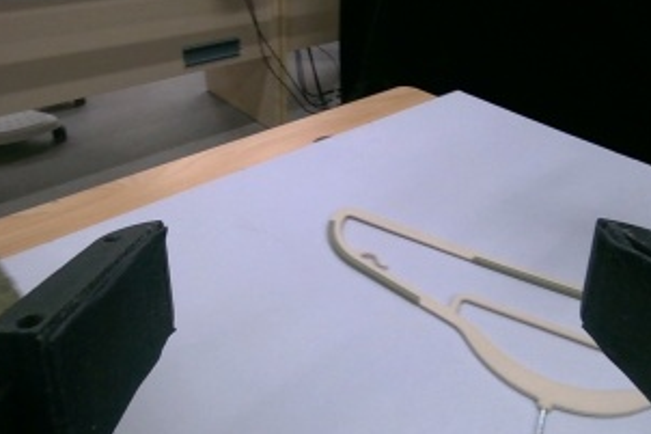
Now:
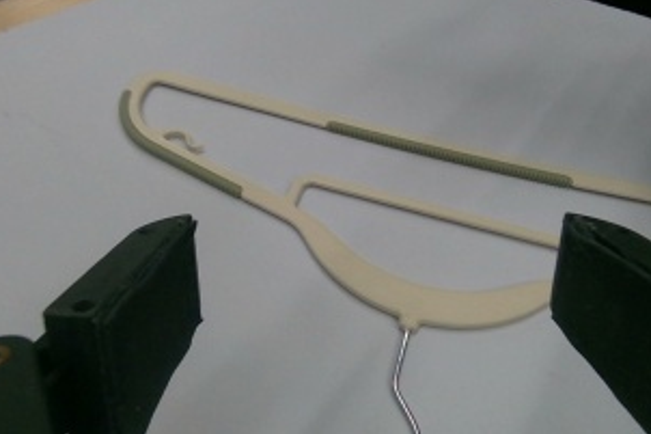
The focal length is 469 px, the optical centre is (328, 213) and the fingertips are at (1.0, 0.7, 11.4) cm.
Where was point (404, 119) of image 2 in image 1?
[529, 260]
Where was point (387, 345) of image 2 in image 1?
[529, 420]
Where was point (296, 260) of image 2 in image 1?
[461, 352]
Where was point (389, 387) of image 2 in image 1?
out of view
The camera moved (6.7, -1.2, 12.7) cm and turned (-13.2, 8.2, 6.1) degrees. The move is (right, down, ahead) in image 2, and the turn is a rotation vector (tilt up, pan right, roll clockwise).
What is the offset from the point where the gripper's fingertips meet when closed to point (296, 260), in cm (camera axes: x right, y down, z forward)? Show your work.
Same point in image 1: (461, 352)
Lens distortion: small
Without the rotation = (461, 352) rotated by (13.2, -8.2, -6.1) degrees = (395, 227)
Disparity in x = 395 - 296 = 99 px
Pixels from centre = 395 - 328 = 67 px
Depth = (focal length * move right - pixels from centre * move ahead) / disparity = (469 * 6.7 - 67 * 12.7) / 99 = (3142.3 - 850.9) / 99 = 2291.4 / 99 = 23.1 cm
Right of the camera = (x - centre x) * depth / focal length = (296 - 328) * 23.1 / 469 = -1.6 cm
Down from the camera = (y - centre y) * depth / focal length = (260 - 213) * 23.1 / 469 = 2.3 cm
Offset = (right, down, depth) - fingertips = (-1.6, 2.3, 23.1) - (1.0, 0.7, 11.4) = (-2.6, 1.6, 11.7) cm
Is that point where the fingertips would close? no
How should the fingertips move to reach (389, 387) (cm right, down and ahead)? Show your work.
Same point in image 1: out of view, so can't triangulate
Depth by eye ≈ 19.0 cm
Right of the camera = (x - centre x) * depth / focal length = (389 - 328) * 19.0 / 469 = 2.5 cm
Down from the camera = (y - centre y) * depth / focal length = (387 - 213) * 19.0 / 469 = 7.0 cm
Offset = (right, down, depth) - fingertips = (2.5, 7.0, 19.0) - (1.0, 0.7, 11.4) = (1.5, 6.3, 7.6) cm
Is that point where the fingertips would close? no
